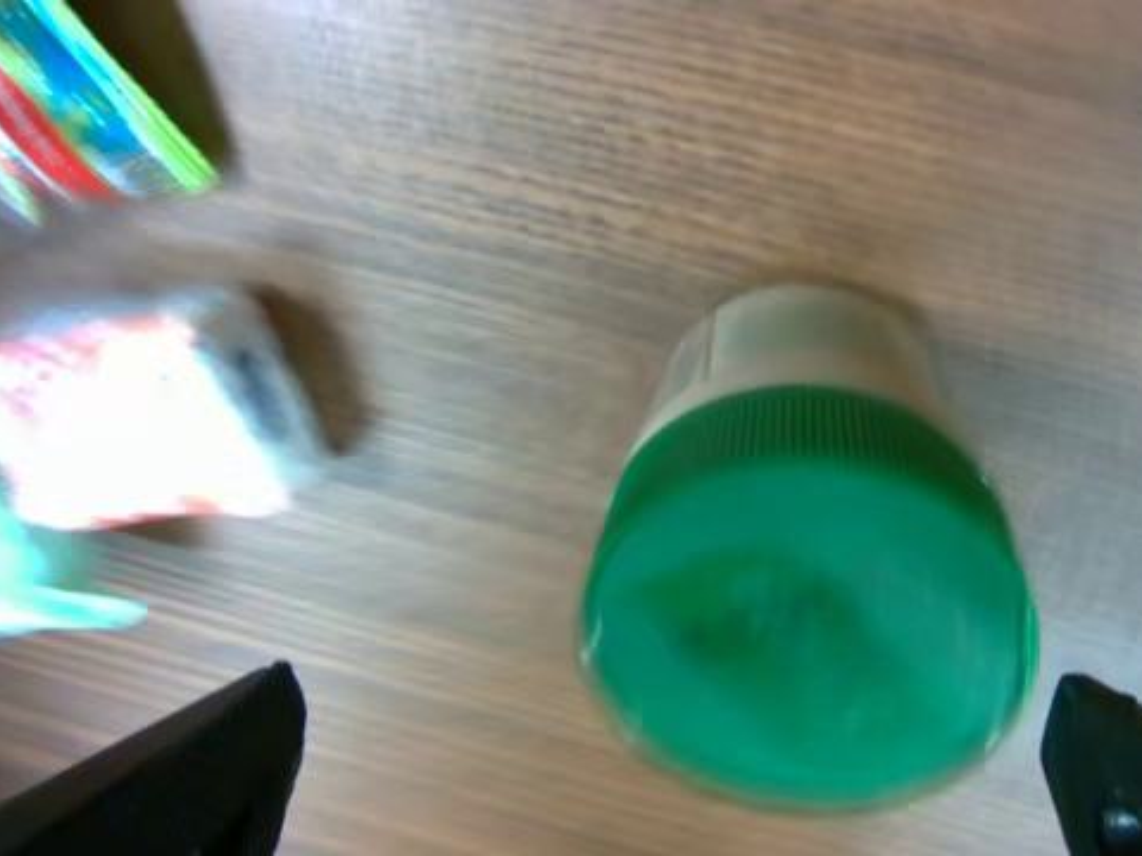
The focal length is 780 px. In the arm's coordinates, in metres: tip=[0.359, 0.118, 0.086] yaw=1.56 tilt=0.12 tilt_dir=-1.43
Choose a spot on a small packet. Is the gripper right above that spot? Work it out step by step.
Small packet: pixel (134, 412)
Going straight down, the gripper lands at: (679, 663)
Gap right in the picture: about -0.136 m
Gap up in the picture: about -0.002 m
Picture right, in the arm's axes = (cos(yaw), sin(yaw)) = (cos(1.56), sin(1.56)) = (0.011, 1.000)
Picture up, in the arm's axes = (-sin(yaw), cos(yaw)) = (-1.000, 0.011)
Move = gap right * picture right + gap up * picture up = -0.136 * (0.011, 1.000) + (-0.002) * (-1.000, 0.011) = (0.001, -0.136) m
New position = tip + move = (0.359, 0.118) + (0.001, -0.136) = (0.360, -0.018) m
Distance to move = sqrt(0.001^2 + (-0.136)^2) = 0.136 m
Lined up (within 0.02 m)? 0.136 >= 0.02, so no
